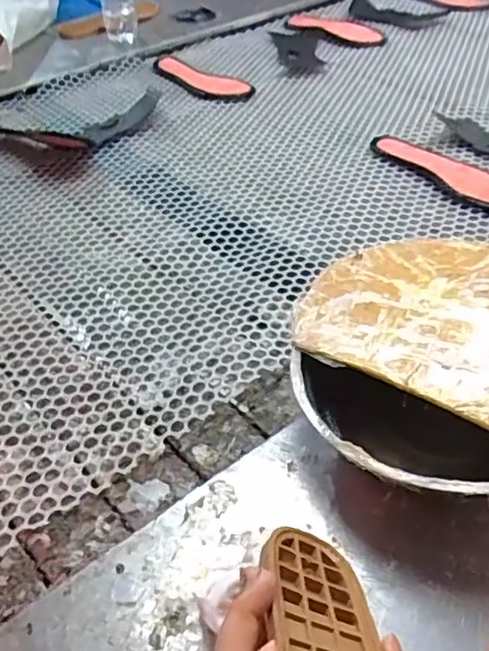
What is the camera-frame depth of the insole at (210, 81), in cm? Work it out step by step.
Edge pixels: (153, 64), (250, 97)
Real size across the view ≈ 17.4 cm
Apparent size = √((250 - 153)² + (97 - 64)²) = 102 px
Focal length ≈ 610 px
Depth = focal length × real size / apparent size = 610 × 17.4 / 102 = 104.1 cm
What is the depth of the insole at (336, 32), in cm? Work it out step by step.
Edge pixels: (289, 17), (384, 41)
Real size across the view ≈ 19.2 cm
Apparent size = √((384 - 289)² + (41 - 17)²) = 98 px
Depth = focal length × real size / apparent size = 610 × 19.2 / 98 = 119.5 cm
